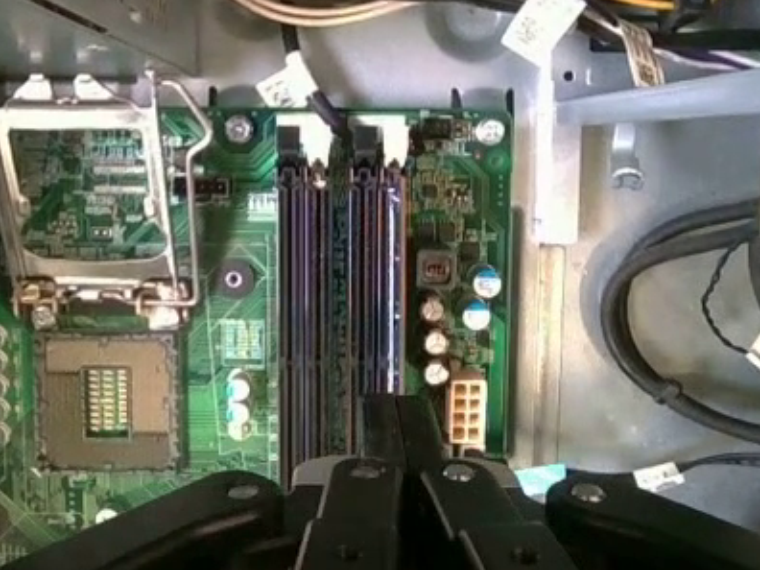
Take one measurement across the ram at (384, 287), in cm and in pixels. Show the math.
True size ≈ 1.7 cm
Edges: (349, 287), (406, 288)
Size in pixels = √((406 - 349)² + (288 - 287)²) = 57 px
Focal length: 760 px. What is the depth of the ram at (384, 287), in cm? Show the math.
Depth = focal length · true size / size in pixels = 760 · 1.7 / 57 = 22.7 cm
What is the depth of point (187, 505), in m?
0.106
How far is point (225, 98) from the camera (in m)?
0.228
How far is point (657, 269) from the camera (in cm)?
24.0
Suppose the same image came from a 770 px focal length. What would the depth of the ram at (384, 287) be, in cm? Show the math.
Depth = focal length · true size / size in pixels = 770 · 1.7 / 57 = 23.0 cm
